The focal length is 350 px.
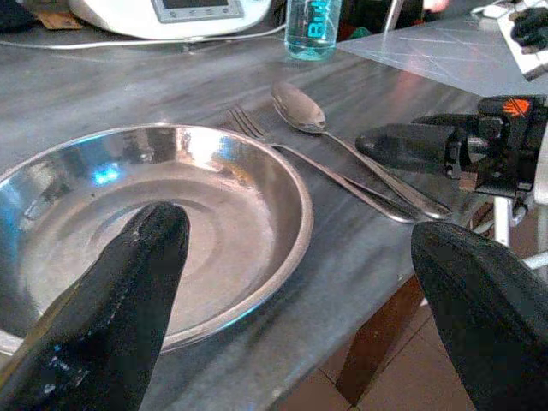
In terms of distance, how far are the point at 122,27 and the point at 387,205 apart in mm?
394

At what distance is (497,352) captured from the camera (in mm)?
65

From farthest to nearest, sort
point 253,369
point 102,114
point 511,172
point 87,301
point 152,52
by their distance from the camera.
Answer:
point 152,52
point 102,114
point 511,172
point 253,369
point 87,301

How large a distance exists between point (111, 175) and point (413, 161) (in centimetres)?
19.9

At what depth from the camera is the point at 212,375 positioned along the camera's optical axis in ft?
0.475

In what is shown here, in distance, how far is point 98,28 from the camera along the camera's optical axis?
20.24 inches

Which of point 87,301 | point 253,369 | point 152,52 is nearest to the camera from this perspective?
point 87,301

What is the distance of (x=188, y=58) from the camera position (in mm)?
449

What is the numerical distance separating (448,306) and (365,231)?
138 millimetres

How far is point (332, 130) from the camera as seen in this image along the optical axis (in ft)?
1.055

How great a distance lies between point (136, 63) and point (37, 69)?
105 mm

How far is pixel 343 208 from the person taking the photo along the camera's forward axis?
9.18 inches

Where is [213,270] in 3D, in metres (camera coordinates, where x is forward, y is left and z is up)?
(0.183, 0.034, -0.036)

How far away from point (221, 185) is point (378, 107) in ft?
0.728

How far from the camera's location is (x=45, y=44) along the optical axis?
0.449m

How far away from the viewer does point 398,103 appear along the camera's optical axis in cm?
38.5

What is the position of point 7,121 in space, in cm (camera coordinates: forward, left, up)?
(29.5, 23.2, 6.9)

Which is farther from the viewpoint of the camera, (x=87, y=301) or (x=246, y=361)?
(x=246, y=361)

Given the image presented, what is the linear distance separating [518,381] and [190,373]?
122 mm

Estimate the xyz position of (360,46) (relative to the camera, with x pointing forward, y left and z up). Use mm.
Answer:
(571, -136, 256)

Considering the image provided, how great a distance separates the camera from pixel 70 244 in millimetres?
182

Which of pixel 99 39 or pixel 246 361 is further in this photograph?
pixel 99 39

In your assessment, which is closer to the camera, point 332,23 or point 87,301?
point 87,301
